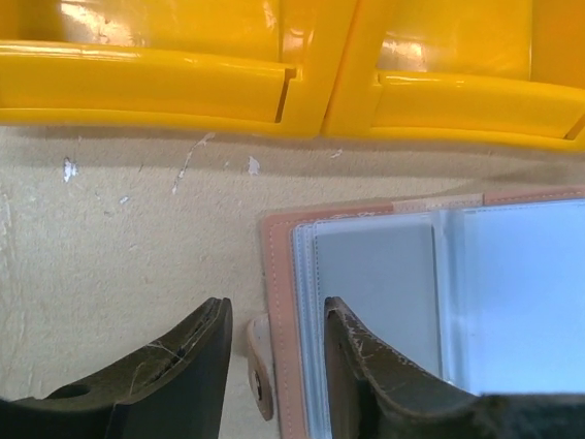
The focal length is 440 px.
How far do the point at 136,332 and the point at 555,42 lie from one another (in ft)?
0.71

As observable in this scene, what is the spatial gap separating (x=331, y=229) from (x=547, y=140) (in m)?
0.09

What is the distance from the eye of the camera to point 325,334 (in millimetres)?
135

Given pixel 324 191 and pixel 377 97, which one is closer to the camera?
pixel 377 97

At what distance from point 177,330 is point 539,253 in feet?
0.51

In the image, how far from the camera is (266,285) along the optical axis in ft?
0.61

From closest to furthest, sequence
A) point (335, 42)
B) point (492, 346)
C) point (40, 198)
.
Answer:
point (335, 42), point (40, 198), point (492, 346)

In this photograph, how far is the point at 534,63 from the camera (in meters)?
0.21

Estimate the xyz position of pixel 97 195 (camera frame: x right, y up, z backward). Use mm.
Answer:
(-76, 9, -173)

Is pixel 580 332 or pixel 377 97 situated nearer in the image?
pixel 377 97

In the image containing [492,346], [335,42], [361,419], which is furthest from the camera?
[492,346]

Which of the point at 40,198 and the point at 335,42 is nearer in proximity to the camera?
the point at 335,42

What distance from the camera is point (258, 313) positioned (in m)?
0.19

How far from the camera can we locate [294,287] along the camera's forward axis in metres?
0.19

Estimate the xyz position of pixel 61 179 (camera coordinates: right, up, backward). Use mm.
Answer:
(-88, 15, -171)

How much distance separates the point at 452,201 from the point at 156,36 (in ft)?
0.48

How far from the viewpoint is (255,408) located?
0.19 metres

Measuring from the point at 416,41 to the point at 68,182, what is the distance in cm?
15.7

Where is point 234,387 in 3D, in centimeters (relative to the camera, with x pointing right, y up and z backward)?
(-2.4, -7.1, -18.5)

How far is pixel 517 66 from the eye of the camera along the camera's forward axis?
0.21 metres

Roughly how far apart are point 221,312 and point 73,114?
7.9 centimetres

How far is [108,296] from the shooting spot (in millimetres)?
175

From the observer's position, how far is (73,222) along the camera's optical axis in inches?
6.76
